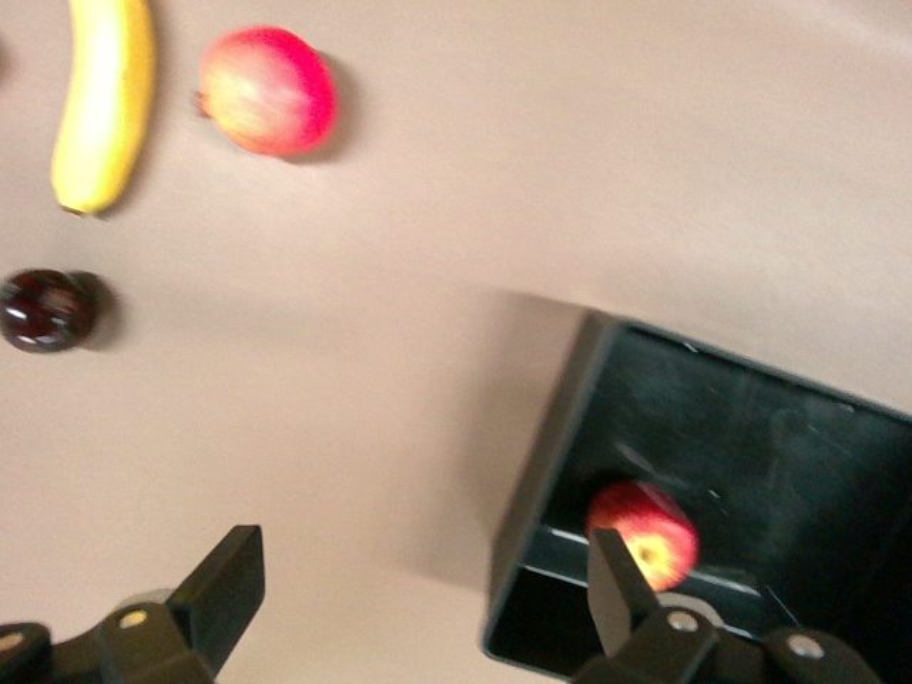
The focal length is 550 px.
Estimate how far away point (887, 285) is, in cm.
39.8
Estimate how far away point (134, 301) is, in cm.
42.0
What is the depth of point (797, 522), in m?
0.441
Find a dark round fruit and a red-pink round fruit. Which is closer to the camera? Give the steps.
Dark round fruit: at (47, 309), depth ≈ 37.3 cm
Red-pink round fruit: at (267, 90), depth ≈ 31.8 cm
Comparison: 31.8 < 37.3
Closer: red-pink round fruit
